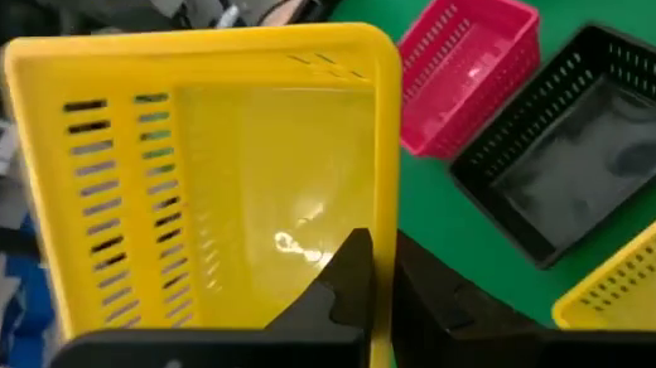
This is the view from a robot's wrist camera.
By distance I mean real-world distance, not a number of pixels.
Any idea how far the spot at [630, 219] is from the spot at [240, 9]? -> 258.0 cm
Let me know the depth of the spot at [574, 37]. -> 28.9 cm
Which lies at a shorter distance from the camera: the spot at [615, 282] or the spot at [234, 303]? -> the spot at [234, 303]
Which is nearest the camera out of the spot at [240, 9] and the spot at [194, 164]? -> the spot at [194, 164]
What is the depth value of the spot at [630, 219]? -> 28.7 cm
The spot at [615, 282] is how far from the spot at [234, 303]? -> 23.3 cm
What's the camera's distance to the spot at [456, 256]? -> 37.1 cm
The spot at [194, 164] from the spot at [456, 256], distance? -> 27.9 cm
